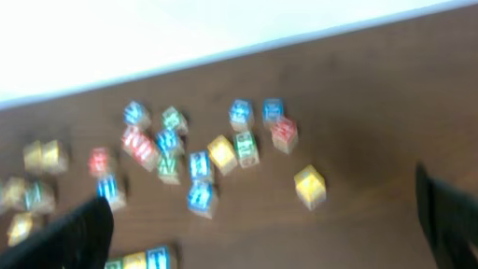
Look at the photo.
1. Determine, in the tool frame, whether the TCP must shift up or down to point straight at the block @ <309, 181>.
down
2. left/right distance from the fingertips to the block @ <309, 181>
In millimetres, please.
72mm right
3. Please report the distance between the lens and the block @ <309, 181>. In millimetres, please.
around 402mm
